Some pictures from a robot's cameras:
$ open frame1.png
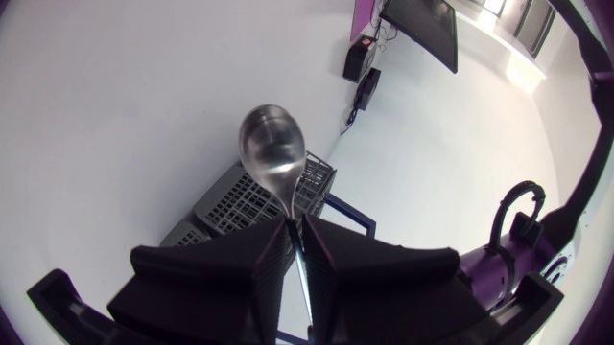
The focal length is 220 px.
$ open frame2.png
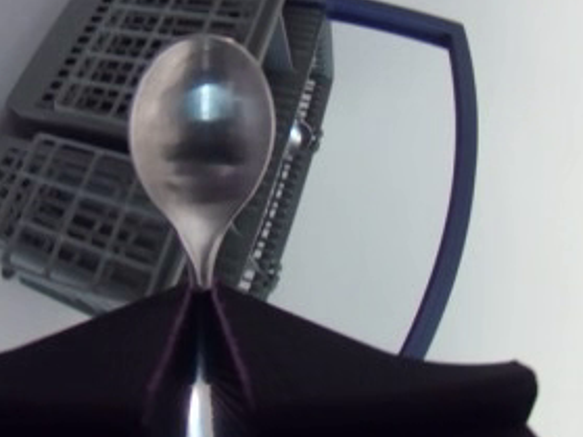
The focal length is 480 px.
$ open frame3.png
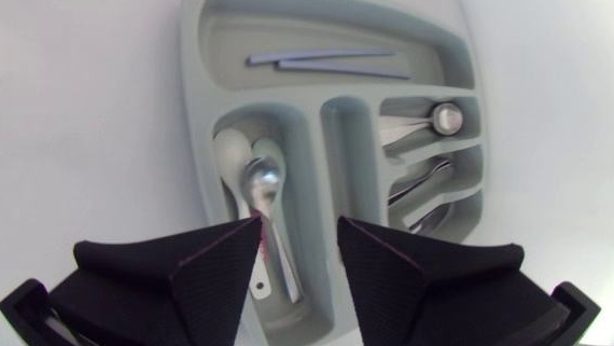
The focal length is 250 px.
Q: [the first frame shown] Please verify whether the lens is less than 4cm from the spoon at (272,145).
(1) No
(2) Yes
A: (1)
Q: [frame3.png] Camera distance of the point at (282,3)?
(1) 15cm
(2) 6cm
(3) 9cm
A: (1)
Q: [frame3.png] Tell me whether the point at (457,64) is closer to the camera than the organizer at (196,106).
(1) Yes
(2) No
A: (2)
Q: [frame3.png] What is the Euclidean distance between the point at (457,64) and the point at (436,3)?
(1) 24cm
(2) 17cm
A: (2)
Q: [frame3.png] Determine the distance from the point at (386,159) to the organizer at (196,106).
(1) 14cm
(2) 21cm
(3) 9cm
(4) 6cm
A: (1)
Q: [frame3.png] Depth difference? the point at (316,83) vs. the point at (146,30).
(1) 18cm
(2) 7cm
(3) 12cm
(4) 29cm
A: (2)
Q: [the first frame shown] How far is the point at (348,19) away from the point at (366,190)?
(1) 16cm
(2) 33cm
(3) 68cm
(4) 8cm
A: (3)
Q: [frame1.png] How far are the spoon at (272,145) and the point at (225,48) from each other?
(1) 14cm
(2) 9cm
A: (1)
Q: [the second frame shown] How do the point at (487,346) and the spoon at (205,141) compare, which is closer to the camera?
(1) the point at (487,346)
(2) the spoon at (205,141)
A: (2)
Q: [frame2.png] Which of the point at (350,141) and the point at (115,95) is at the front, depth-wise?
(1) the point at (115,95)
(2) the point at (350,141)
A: (1)
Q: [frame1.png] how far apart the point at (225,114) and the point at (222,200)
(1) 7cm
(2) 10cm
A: (2)
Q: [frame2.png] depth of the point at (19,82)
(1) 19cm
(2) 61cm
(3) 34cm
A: (1)
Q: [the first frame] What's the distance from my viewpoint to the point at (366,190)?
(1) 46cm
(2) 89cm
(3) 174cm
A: (2)
